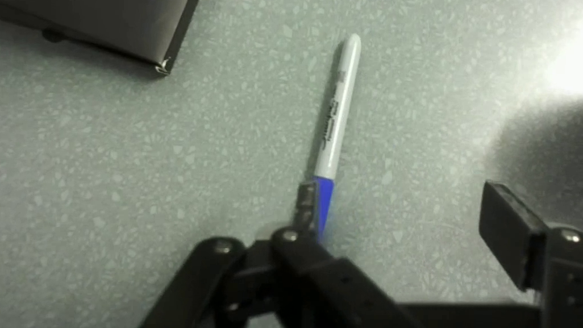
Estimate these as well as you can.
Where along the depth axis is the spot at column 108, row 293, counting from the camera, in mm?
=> 247
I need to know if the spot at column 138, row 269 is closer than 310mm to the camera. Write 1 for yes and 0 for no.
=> 1
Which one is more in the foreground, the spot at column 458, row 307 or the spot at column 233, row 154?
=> spot at column 458, row 307
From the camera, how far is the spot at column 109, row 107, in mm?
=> 256
